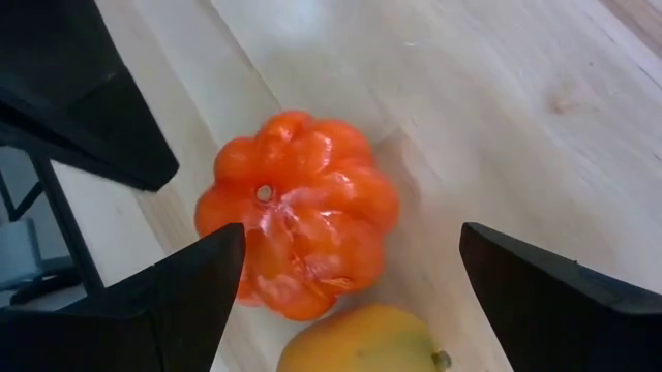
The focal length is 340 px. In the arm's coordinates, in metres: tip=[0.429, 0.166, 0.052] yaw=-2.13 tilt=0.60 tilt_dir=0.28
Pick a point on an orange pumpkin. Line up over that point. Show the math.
Orange pumpkin: at (302, 187)
Spot straight below the gripper: (369, 239)
Error right in the image ≈ -0.019 m
Error up in the image ≈ 0.017 m
Image right, in the arm's axes = (cos(yaw), sin(yaw)) = (cos(-2.13), sin(-2.13)) = (-0.531, -0.848)
Image up, in the arm's axes = (-sin(yaw), cos(yaw)) = (0.848, -0.531)
Move = error right × image right + error up × image up = -0.019 × (-0.531, -0.848) + 0.017 × (0.848, -0.531) = (0.025, 0.007) m
Target = tip + move = (0.429, 0.166) + (0.025, 0.007) = (0.454, 0.173) m
Length of the move = √(0.025² + 0.007²) = 0.026 m
Already lined up (within 0.02 m)? 0.026 ≥ 0.02, so no
